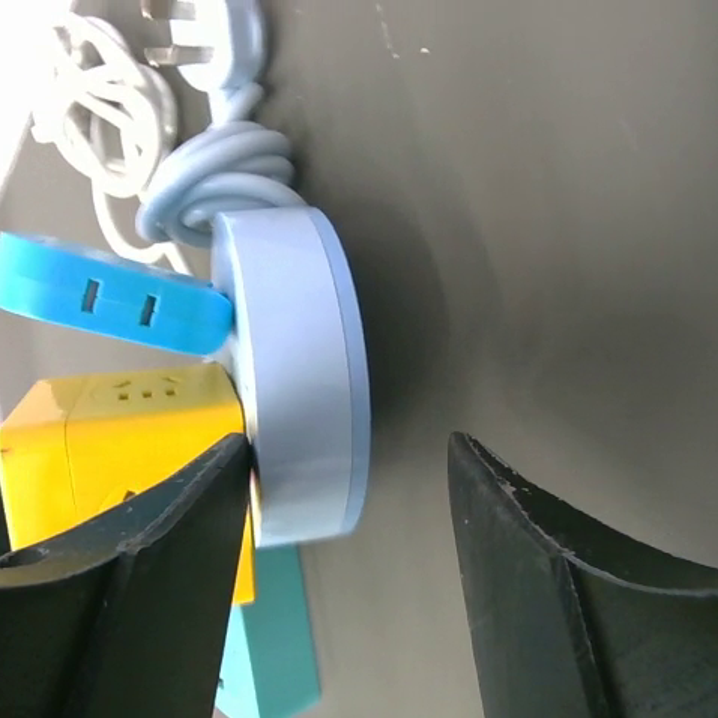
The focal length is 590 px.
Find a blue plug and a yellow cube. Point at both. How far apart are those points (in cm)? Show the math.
Blue plug: at (44, 278), depth ≈ 13.4 cm
Yellow cube: at (87, 442), depth ≈ 14.2 cm
Difference across the image ≈ 3.9 cm
Depth difference = 14.2 − 13.4 = 0.8 cm
Straight-line distance = √(difference across the image² + depth difference²) = √(3.9² + 0.8²) = 4.0 cm
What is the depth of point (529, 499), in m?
0.100
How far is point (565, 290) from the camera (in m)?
0.144
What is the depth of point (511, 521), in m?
0.091
